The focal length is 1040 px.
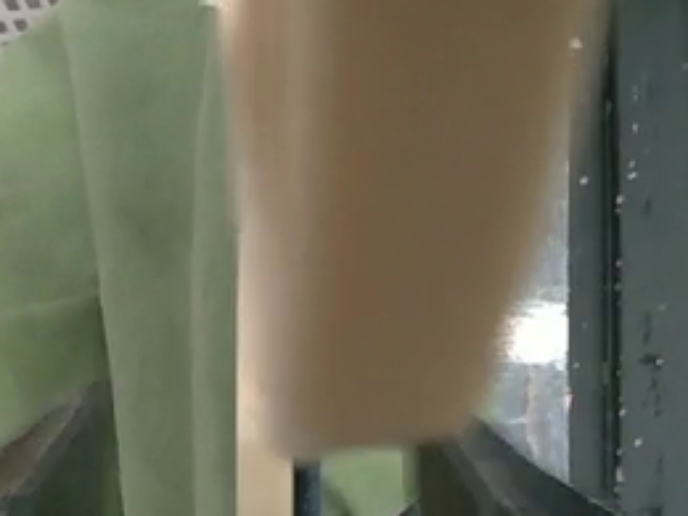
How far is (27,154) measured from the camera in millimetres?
340

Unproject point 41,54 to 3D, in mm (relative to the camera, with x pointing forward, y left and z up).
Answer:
(392, 116, 78)

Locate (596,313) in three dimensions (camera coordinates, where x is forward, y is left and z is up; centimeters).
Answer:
(51.4, -12.2, -2.7)

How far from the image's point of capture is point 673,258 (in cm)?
51.0

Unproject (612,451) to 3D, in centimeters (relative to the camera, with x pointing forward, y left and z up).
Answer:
(49.2, -12.4, -9.0)

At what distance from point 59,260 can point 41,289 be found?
0.011 meters

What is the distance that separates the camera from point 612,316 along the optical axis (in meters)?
0.511

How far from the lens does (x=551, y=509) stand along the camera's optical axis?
0.319ft

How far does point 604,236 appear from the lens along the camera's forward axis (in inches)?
20.53

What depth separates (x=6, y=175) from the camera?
0.337 metres

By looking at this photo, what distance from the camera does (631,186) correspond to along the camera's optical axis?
1.713 feet

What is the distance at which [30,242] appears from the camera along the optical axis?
32.7cm

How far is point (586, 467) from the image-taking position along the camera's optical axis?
49.4 centimetres
